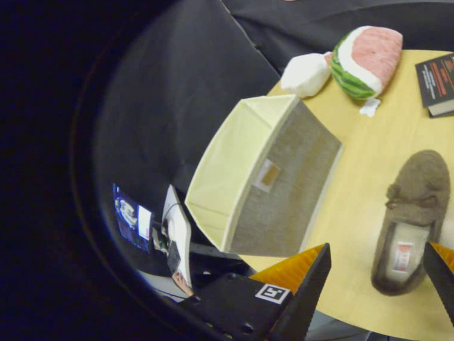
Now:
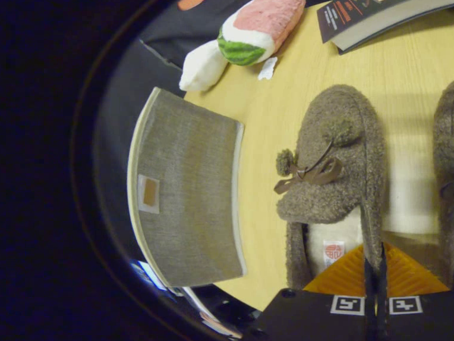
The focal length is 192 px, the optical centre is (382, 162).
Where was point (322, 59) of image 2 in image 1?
[416, 117]
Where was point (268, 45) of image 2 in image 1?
[378, 89]
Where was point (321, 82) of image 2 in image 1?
[413, 137]
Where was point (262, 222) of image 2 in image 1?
[340, 222]
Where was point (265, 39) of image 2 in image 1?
[377, 83]
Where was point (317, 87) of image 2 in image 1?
[410, 140]
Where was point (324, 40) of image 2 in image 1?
[424, 105]
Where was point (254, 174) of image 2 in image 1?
[345, 187]
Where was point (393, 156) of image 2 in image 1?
[450, 202]
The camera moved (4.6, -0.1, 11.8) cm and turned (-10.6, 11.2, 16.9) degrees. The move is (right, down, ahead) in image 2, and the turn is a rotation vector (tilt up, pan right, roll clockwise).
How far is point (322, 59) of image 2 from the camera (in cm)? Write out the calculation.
Match in image 1: (416, 117)
Lens distortion: too large to triangulate
Estimated depth ≈ 24.4 cm
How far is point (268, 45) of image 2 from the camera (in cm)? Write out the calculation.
Match in image 1: (378, 89)
Lens distortion: too large to triangulate
Estimated depth ≈ 21.3 cm
